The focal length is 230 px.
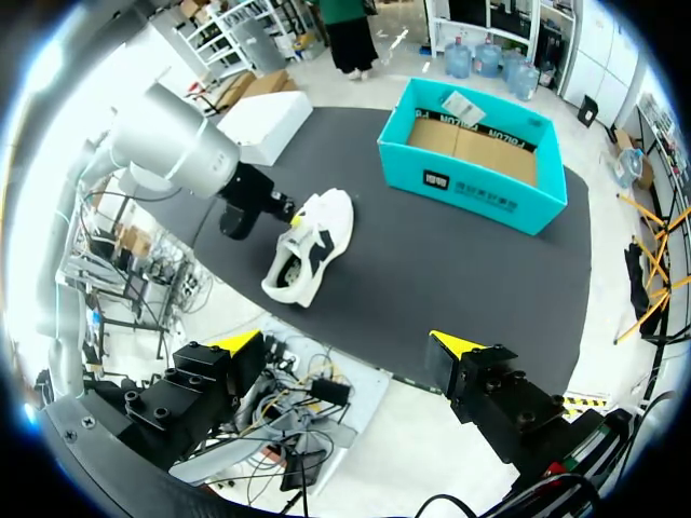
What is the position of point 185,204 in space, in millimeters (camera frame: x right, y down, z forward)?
(-698, -217, 791)

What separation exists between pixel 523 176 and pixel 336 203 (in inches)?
20.06

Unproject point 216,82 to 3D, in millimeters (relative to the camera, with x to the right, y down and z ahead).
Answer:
(-2965, -3909, 3435)

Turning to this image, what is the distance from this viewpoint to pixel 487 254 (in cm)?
44.0

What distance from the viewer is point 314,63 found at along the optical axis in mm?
2403

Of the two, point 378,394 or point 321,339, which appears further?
point 378,394

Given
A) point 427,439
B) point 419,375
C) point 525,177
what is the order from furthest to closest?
point 427,439
point 525,177
point 419,375

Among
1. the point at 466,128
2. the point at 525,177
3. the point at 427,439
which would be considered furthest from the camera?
the point at 427,439

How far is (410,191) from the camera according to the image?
528 mm

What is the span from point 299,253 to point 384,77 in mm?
2453

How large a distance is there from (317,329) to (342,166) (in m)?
0.434

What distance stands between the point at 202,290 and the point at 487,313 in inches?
74.33

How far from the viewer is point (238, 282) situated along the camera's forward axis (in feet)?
1.925

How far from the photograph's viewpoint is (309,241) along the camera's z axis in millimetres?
450

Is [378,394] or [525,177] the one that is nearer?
[525,177]

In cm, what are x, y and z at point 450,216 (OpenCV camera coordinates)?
(24.0, -8.9, 48.8)

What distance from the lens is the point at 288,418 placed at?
0.949 m

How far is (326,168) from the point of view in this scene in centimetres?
62.2

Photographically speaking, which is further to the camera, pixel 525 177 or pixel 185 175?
pixel 525 177

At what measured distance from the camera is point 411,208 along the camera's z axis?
51.8 centimetres

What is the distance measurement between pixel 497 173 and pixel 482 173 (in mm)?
30

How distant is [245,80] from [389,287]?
309.3cm

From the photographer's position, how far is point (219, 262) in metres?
0.627
